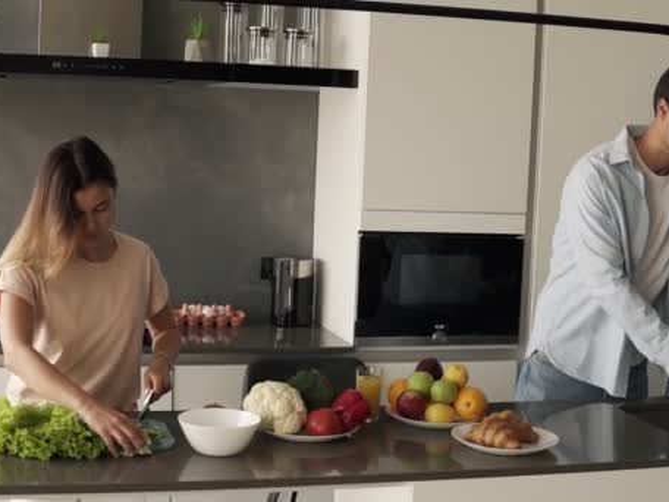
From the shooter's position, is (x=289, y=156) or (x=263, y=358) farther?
(x=289, y=156)

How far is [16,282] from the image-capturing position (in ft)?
8.44

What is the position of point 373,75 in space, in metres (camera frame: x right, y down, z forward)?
(0.13, -0.60, 3.95)

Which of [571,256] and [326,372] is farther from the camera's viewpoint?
[326,372]

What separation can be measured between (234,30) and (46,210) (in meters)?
1.74

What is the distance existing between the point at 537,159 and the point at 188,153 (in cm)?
135

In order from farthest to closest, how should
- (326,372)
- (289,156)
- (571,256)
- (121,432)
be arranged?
(289,156), (326,372), (571,256), (121,432)

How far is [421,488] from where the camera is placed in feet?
7.75

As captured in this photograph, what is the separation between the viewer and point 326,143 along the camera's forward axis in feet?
14.8

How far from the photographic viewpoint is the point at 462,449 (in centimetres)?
256

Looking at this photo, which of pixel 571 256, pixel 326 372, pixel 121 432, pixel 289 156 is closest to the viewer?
pixel 121 432

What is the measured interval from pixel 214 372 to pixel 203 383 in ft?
0.18

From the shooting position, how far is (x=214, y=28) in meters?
4.48

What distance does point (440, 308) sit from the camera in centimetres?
419

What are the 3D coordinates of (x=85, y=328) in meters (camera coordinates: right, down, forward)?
(-0.58, 0.18, 2.72)

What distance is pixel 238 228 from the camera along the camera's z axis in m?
4.62

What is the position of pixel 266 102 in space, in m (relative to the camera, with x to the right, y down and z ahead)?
(-0.27, -0.59, 4.60)

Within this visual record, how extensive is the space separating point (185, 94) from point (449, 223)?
3.86 ft

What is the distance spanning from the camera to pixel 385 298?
13.5 feet

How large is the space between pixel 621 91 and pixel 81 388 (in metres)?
2.46

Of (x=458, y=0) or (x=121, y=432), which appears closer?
(x=121, y=432)

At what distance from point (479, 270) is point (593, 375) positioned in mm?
1032

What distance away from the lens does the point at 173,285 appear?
4.56 metres
